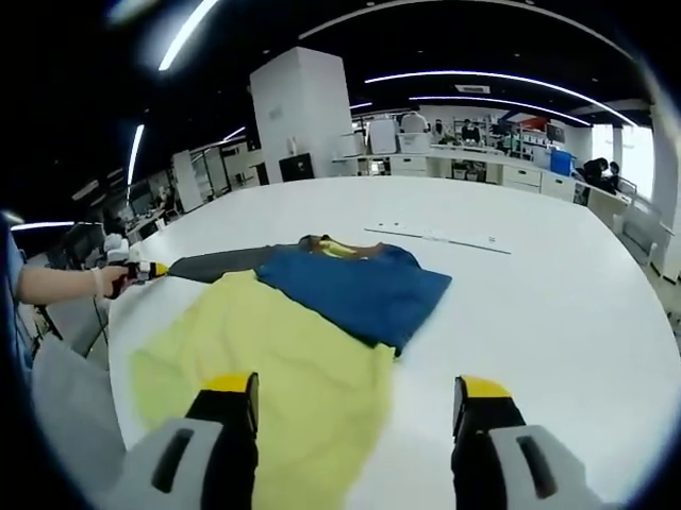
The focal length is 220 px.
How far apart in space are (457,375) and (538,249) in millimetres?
325

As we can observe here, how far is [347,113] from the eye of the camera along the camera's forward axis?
2.59 metres

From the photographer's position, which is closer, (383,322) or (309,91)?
(383,322)

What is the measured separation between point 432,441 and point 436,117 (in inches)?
258.32

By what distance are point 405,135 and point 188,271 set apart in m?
2.19

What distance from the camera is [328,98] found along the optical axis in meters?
2.27

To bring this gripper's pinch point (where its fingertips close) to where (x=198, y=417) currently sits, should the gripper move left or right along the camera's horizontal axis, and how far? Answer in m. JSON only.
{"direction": "left", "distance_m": 0.068}

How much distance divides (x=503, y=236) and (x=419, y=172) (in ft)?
6.12

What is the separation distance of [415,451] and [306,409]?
0.09 metres

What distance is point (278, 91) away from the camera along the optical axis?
6.862 feet

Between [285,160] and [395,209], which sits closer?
[395,209]

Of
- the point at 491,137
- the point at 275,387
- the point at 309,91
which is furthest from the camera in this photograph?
the point at 491,137

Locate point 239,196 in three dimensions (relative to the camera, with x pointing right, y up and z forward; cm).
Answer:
(-71.5, 48.4, 124.2)

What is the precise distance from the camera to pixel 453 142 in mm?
3940

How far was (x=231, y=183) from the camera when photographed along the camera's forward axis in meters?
4.89

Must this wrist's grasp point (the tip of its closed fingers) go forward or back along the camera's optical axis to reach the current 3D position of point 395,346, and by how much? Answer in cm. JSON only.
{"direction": "forward", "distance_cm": 6.5}

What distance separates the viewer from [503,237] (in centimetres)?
36.5

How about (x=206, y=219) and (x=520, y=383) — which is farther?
(x=206, y=219)

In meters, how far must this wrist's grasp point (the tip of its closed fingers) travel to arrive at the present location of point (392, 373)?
0.07

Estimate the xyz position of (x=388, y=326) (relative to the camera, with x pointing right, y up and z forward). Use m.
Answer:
(0.036, -0.054, 0.215)

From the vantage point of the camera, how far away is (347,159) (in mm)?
2484

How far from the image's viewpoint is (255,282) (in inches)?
13.44

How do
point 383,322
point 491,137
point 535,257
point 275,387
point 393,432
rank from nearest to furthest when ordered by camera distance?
point 393,432 < point 275,387 < point 383,322 < point 535,257 < point 491,137

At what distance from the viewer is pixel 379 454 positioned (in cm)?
12.4

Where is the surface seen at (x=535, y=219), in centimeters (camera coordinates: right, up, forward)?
(47.4, 13.6, 42.6)

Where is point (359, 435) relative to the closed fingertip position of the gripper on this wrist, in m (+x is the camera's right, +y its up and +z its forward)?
(-0.006, -0.068, 0.009)

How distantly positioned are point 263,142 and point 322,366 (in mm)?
3302
